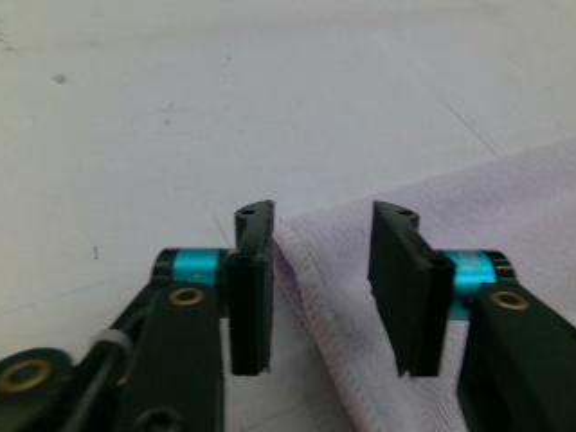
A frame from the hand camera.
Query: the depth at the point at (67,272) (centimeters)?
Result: 12.5cm
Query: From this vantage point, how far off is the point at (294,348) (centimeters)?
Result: 10.9cm
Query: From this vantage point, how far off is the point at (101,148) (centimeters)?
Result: 15.9cm
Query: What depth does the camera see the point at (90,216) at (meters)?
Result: 0.139m
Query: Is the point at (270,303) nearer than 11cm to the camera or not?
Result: yes
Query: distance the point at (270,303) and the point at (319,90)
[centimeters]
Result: 15.2cm
